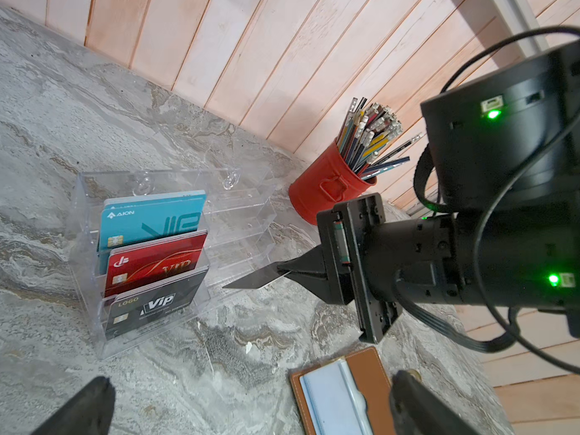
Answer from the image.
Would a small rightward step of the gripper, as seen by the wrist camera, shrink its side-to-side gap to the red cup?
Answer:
yes
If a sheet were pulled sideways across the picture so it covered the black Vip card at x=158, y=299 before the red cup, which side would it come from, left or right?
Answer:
left
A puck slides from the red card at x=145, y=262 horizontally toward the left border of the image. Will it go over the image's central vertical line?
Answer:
no
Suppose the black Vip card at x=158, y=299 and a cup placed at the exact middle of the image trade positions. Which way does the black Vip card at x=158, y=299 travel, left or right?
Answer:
right
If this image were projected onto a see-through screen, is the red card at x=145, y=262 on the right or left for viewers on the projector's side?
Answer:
left
